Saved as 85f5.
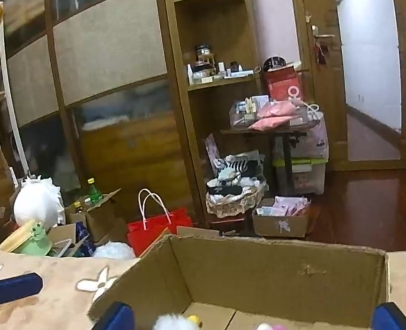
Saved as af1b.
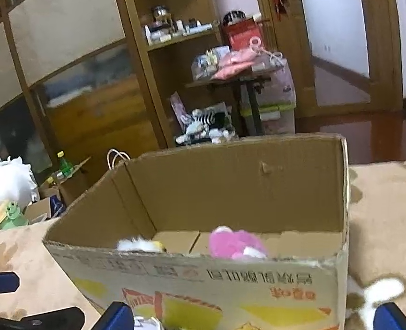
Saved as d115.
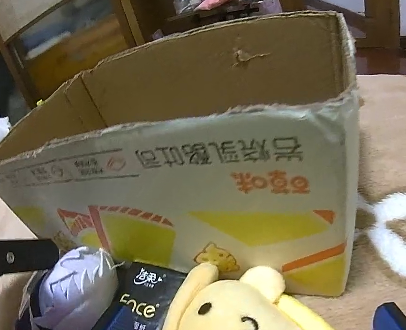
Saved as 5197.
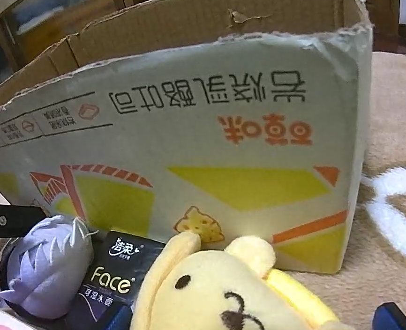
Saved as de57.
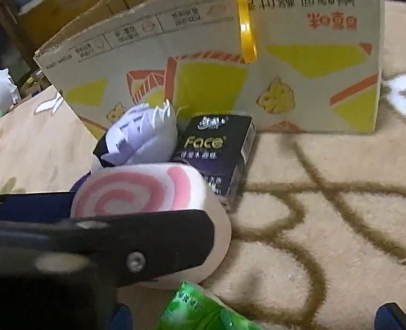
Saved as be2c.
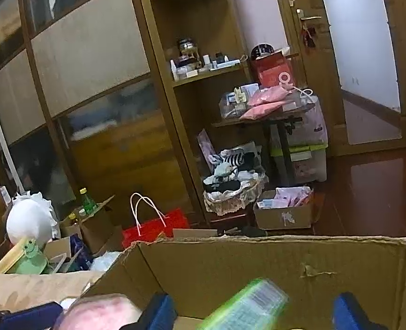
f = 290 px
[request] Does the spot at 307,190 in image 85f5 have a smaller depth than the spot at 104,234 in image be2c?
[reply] no
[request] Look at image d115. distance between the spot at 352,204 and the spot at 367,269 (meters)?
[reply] 0.07 m
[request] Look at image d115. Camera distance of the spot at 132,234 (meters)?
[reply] 0.15 m
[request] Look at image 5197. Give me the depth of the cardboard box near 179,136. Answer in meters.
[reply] 0.09 m
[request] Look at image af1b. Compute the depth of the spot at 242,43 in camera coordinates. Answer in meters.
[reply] 1.57 m
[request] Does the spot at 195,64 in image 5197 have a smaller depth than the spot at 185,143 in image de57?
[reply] yes
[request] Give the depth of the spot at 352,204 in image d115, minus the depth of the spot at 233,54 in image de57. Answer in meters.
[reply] -0.07 m
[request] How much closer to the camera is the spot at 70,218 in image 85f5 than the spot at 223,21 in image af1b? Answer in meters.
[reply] 0.38 m
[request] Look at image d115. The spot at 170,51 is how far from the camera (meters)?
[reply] 0.23 m
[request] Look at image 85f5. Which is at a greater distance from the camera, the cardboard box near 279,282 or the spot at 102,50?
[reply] the spot at 102,50
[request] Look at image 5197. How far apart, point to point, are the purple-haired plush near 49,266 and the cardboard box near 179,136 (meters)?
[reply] 0.09 m
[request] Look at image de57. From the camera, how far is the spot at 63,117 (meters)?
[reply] 0.36 m
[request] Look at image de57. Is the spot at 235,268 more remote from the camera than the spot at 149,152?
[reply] no
